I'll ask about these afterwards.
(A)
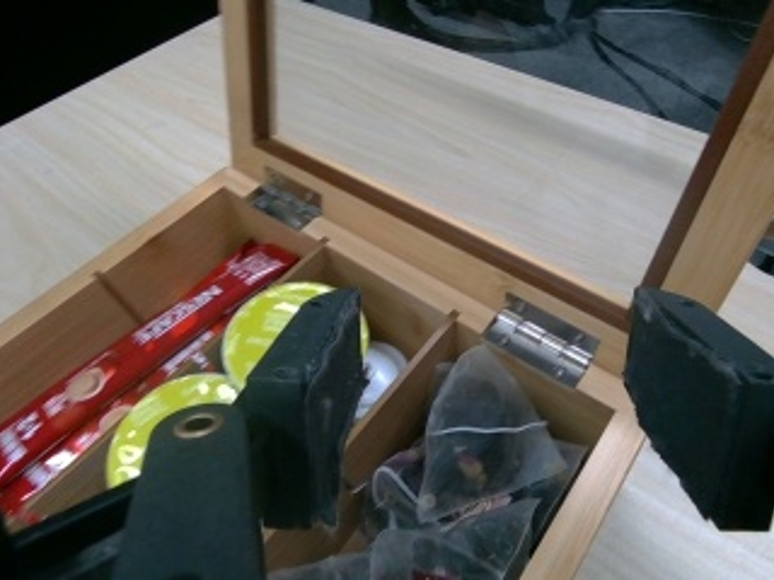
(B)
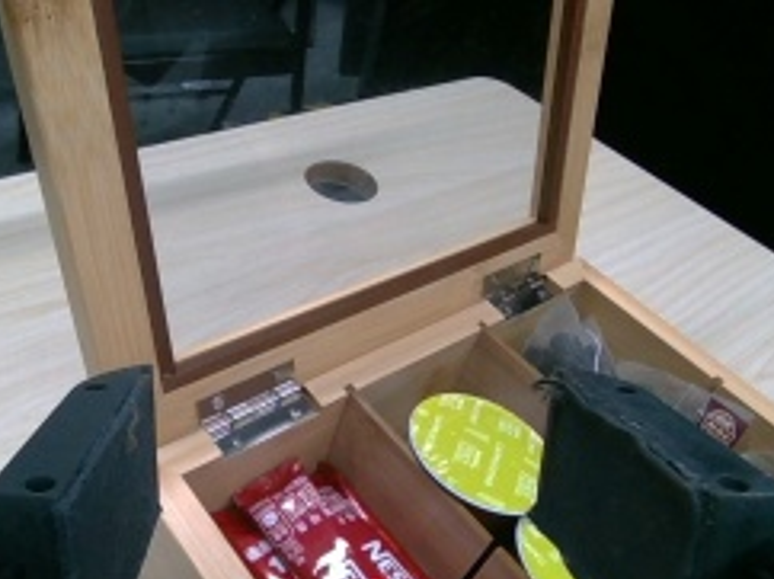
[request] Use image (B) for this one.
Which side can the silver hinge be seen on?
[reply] left
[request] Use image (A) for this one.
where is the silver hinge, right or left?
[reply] right
